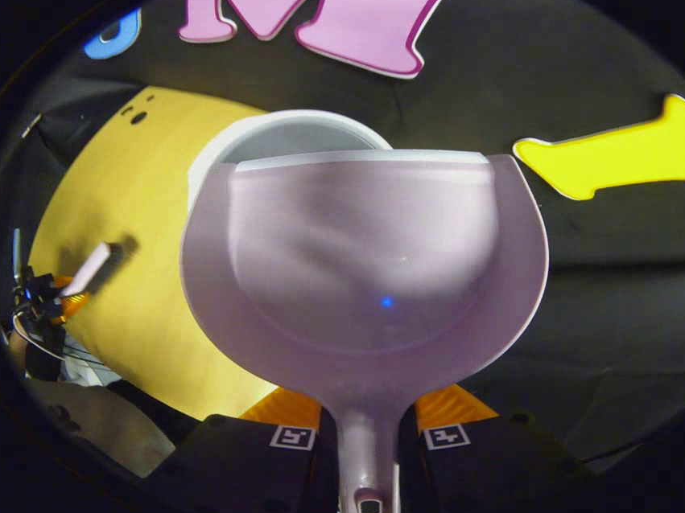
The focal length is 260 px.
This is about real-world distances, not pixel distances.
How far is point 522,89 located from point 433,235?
208 millimetres

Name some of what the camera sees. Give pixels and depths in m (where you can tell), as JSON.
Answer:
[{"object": "desk", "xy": [128, 221]}, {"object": "garbage bin", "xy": [281, 133], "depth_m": 0.272}, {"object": "broom", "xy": [92, 266]}, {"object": "pale pink dustpan", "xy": [365, 278], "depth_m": 0.149}]

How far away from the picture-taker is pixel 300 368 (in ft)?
0.387

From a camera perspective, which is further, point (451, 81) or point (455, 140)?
point (455, 140)

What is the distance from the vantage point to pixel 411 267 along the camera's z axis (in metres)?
0.148

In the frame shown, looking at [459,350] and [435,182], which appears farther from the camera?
[435,182]

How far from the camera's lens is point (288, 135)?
0.915 ft

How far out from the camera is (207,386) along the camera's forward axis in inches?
15.35

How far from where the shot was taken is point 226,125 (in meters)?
0.490

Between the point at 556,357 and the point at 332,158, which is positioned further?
the point at 556,357

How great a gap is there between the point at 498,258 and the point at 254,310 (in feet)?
0.494

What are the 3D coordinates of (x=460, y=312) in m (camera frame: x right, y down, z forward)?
(0.068, 0.038, 0.135)

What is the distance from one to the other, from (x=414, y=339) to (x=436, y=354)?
0.018 meters

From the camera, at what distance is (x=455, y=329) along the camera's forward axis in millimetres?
131

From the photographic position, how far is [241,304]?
0.462 feet

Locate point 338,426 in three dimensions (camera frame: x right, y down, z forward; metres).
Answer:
(-0.003, 0.076, 0.080)

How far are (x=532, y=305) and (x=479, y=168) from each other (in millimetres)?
106

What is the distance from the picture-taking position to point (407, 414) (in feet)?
0.276
